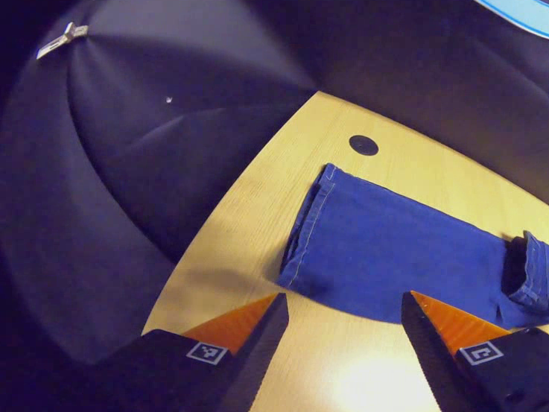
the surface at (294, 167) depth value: 322 mm.
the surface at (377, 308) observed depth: 209 mm.
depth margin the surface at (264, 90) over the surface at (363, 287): 188 mm.
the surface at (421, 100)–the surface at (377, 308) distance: 389 mm.
